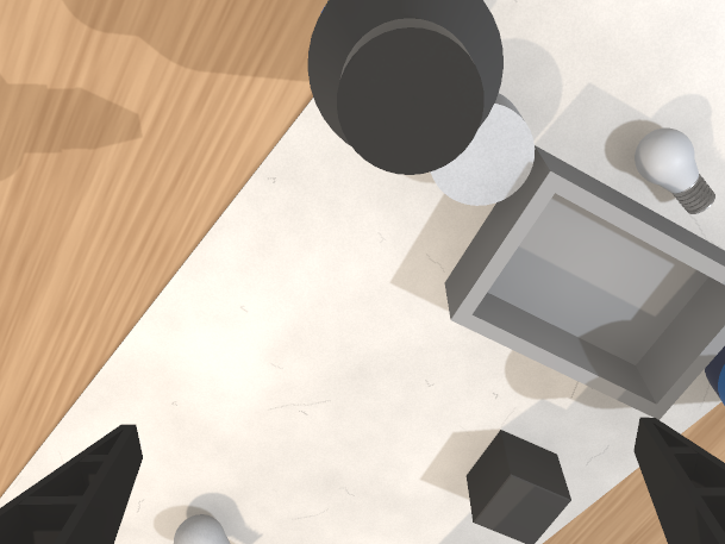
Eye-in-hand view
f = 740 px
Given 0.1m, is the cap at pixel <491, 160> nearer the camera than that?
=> no
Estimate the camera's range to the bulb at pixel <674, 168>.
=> 0.26m
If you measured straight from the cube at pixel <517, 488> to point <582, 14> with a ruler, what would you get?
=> 0.19m
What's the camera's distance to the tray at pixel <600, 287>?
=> 0.30m
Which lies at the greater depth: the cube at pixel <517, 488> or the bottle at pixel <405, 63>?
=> the cube
